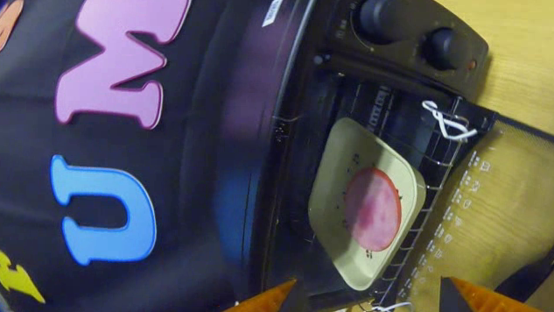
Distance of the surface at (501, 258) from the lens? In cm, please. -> 17.4
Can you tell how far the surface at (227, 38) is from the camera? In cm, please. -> 59.3
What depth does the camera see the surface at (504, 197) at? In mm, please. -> 182
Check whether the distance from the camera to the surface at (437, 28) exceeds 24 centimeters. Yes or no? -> no
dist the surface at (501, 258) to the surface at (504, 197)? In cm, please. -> 6.4
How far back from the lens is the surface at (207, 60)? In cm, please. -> 60.1
